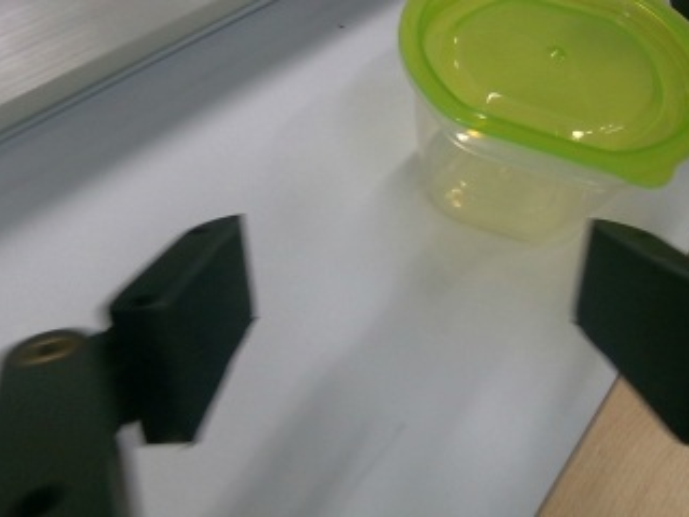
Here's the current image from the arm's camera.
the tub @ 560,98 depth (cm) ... 14.2
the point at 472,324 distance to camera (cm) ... 16.3
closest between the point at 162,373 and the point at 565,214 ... point at 162,373
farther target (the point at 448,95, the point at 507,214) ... point at 507,214
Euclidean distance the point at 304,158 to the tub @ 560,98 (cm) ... 10.5
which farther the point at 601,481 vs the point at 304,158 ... point at 304,158
